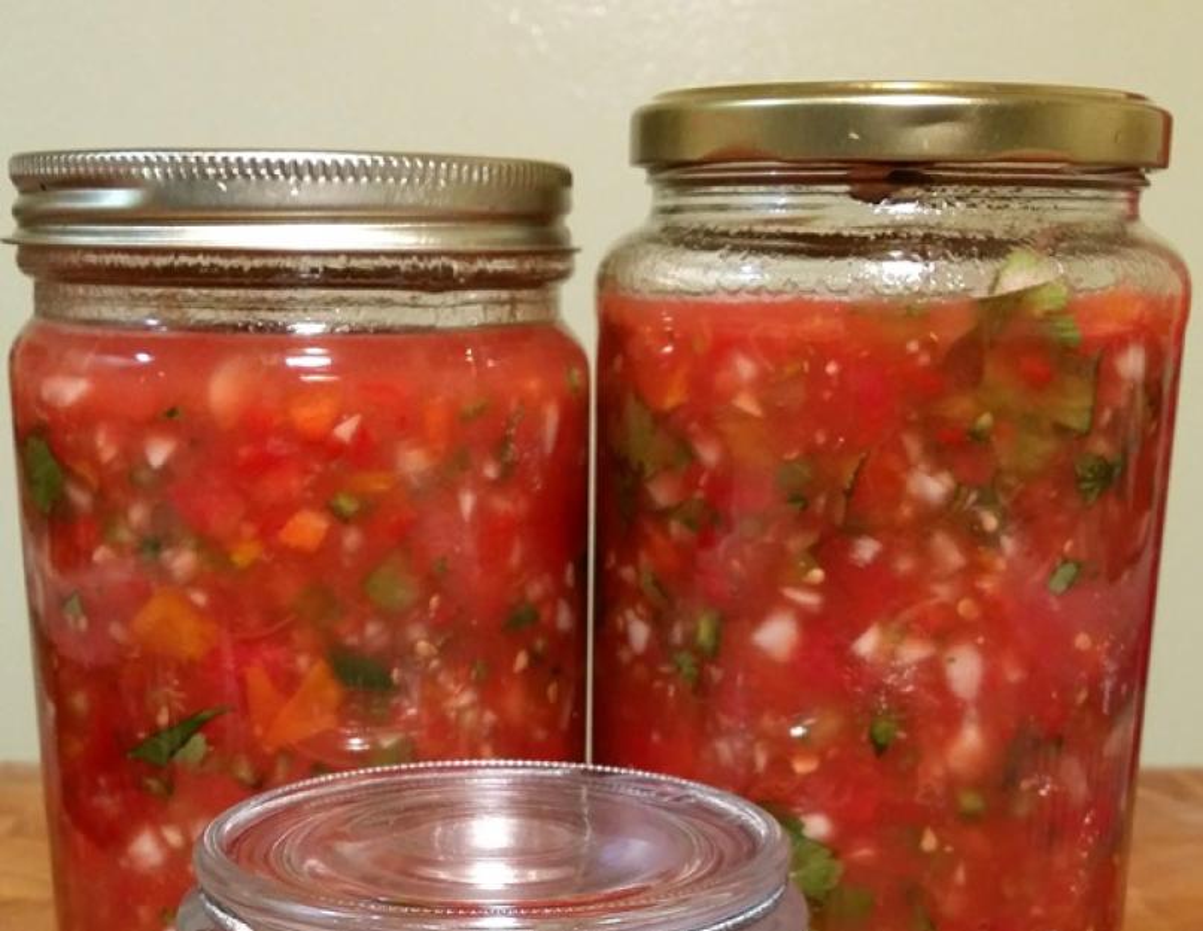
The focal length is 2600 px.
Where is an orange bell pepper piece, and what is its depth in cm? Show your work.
Pixel: (306, 709)
Edge pixels: (267, 750), (334, 678)
Apparent size = √((334 − 267)² + (750 − 678)²) = 98 px
Physical size ≈ 1.6 cm
Depth = focal length × physical size / apparent size = 2600 × 1.6 / 98 = 42.4 cm
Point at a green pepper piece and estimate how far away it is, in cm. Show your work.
Pixel: (42, 474)
Edge pixels: (33, 437), (51, 510)
Apparent size = √((51 − 33)² + (510 − 437)²) = 75 px
Physical size ≈ 1.2 cm
Depth = focal length × physical size / apparent size = 2600 × 1.2 / 75 = 41.6 cm
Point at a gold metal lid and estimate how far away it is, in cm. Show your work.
Pixel: (291, 203)
Edge pixels: (18, 198), (568, 203)
Apparent size = √((568 − 18)² + (203 − 198)²) = 550 px
Physical size ≈ 8.7 cm
Depth = focal length × physical size / apparent size = 2600 × 8.7 / 550 = 41.1 cm
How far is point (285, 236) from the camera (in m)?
0.410
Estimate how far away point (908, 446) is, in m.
0.414
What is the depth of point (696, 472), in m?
0.430
